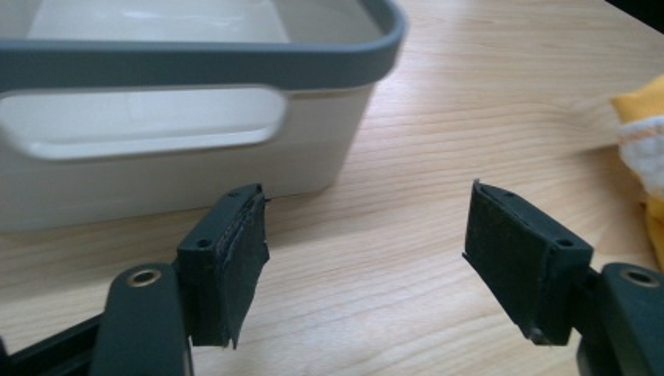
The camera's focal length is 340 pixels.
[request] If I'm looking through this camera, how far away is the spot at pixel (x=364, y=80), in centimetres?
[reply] 12.8cm
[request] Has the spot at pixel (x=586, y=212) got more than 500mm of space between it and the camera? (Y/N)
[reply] N
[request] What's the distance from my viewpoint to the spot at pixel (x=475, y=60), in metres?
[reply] 0.330m
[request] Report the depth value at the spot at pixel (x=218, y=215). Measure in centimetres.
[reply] 8.1cm
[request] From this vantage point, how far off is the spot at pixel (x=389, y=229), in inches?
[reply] 7.2in
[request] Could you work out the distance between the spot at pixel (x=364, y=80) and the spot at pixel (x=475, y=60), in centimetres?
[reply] 25.4cm
